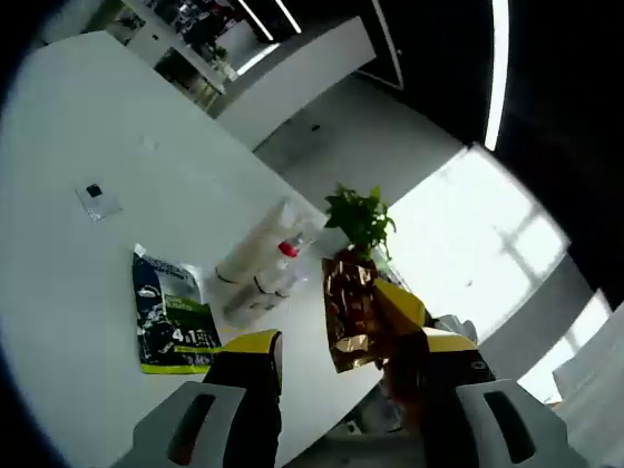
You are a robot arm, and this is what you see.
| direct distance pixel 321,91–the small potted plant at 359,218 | 2.32 meters. |
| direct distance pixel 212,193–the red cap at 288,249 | 0.31 meters. |
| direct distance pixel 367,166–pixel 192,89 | 2.57 meters. |
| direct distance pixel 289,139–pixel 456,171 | 2.32 meters. |
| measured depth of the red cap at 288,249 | 0.34 meters. |
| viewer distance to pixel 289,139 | 3.26 meters. |
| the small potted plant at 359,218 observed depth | 1.02 meters. |
